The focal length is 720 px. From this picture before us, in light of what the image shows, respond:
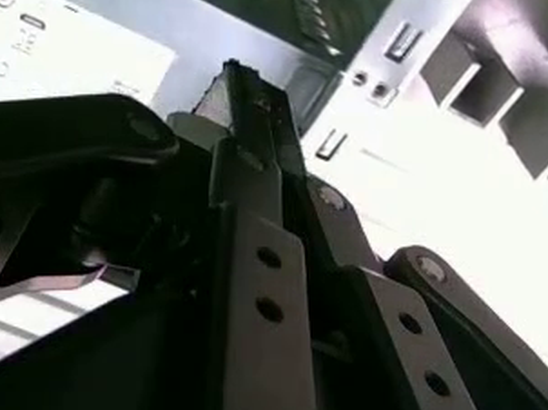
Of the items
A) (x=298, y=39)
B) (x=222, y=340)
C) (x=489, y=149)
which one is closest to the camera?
(x=222, y=340)

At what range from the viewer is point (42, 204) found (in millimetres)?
102

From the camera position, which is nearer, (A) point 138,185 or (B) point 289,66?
(A) point 138,185

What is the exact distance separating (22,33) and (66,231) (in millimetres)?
120

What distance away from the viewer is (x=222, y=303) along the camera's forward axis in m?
0.084

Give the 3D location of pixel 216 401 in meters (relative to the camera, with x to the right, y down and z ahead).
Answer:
(-0.006, 0.019, 0.070)

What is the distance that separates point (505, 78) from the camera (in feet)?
1.192

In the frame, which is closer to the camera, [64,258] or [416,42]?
[64,258]

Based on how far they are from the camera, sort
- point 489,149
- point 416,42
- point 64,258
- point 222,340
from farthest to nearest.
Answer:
point 489,149 → point 416,42 → point 64,258 → point 222,340

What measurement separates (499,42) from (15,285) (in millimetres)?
332

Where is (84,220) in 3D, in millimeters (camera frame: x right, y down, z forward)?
(-30, 2, 111)

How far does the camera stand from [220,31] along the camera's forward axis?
21.1 cm

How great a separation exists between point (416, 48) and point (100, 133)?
119 millimetres

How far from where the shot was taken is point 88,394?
73mm

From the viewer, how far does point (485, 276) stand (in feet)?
1.580

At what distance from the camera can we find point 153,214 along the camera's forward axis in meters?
0.113

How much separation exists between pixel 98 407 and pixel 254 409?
1.6 cm

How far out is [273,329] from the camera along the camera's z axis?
0.084 m

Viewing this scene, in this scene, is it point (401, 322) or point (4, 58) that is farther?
point (4, 58)

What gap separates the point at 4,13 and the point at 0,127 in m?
0.123

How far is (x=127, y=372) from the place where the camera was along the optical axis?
0.256 feet

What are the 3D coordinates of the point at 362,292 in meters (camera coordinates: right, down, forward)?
(0.012, 0.012, 0.101)

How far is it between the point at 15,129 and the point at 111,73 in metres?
0.123
